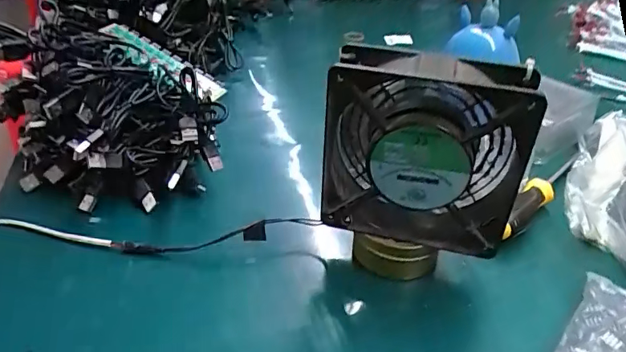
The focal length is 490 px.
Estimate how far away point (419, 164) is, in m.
0.294
